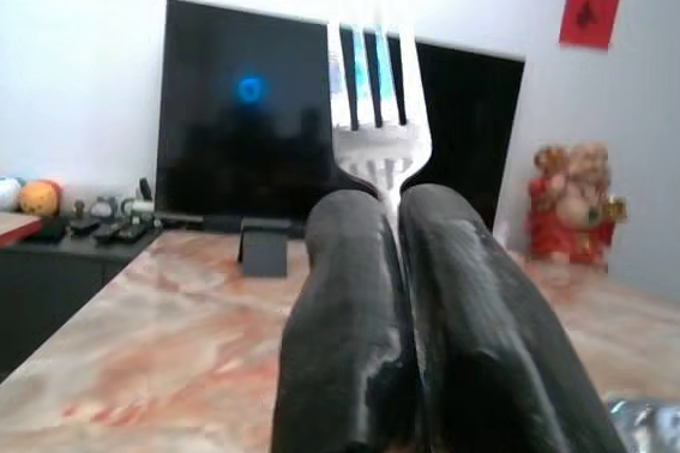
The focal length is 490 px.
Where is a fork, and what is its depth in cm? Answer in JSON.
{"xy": [383, 156], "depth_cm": 11.3}
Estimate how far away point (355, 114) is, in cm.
11.9
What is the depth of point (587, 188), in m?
1.41
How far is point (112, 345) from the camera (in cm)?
46.3
